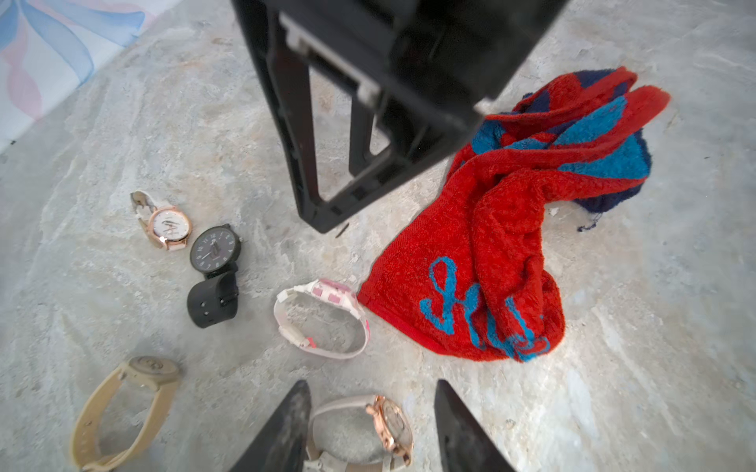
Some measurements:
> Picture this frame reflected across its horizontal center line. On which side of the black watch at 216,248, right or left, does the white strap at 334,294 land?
Right.
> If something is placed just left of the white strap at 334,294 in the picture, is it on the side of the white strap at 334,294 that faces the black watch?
Yes.
